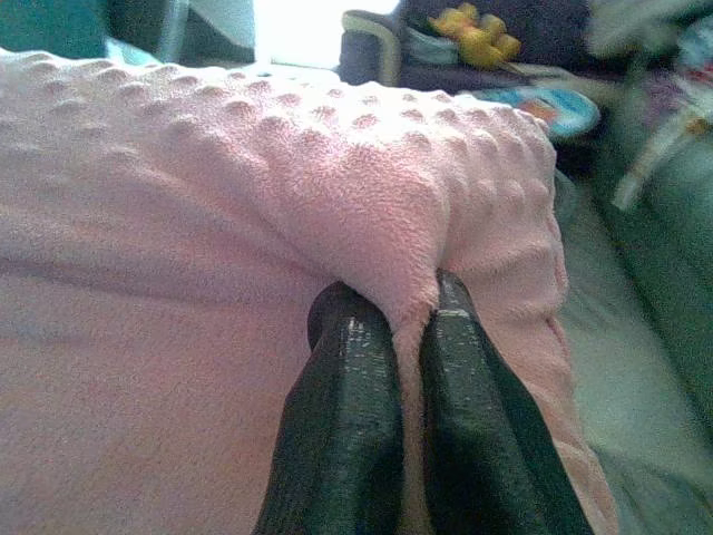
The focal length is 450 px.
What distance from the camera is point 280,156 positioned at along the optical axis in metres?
0.104

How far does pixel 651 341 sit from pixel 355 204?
3.594 ft

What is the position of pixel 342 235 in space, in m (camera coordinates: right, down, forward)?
(-0.002, -0.005, 0.084)

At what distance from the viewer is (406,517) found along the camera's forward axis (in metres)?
0.065

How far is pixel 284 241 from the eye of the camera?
9.9cm

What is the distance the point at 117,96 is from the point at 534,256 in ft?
0.431

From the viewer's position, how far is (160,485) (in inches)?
3.30

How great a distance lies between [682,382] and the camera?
0.890m

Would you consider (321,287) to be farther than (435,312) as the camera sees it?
Yes

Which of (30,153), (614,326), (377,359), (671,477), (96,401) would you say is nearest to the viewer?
(377,359)

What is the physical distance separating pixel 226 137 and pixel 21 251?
0.177 ft

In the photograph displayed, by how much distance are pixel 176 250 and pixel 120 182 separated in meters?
0.023

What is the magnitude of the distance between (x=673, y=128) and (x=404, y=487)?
44.66 inches

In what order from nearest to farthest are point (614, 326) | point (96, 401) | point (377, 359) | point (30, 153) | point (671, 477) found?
point (377, 359) < point (96, 401) < point (30, 153) < point (671, 477) < point (614, 326)

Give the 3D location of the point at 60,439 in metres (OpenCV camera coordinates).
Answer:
(-0.057, 0.034, 0.087)

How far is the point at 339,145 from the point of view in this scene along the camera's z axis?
10.0 cm

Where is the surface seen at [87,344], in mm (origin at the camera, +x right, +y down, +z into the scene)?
(-59, 18, 99)

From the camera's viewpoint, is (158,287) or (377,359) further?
(158,287)

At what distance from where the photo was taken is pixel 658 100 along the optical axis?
1.014 m

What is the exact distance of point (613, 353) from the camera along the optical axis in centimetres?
93.3

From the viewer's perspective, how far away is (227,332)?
0.101 meters

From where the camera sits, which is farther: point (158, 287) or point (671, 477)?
point (671, 477)
